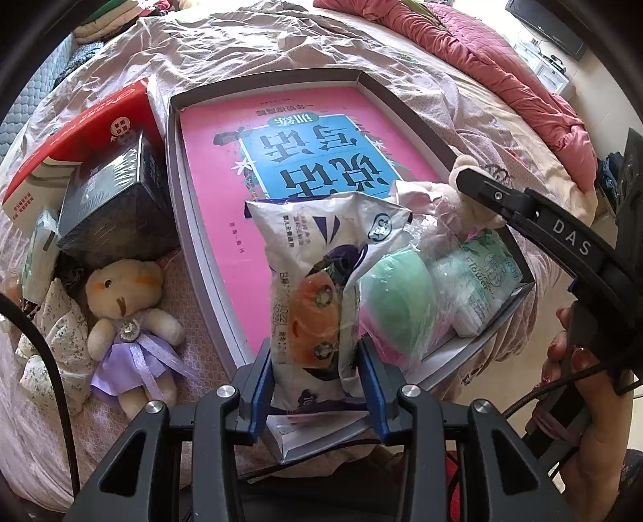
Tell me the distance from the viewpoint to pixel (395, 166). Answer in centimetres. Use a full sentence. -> The camera sees pixel (395, 166) at a depth of 19.8 centimetres.
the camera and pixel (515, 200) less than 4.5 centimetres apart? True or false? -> False.
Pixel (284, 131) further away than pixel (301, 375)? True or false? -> True.
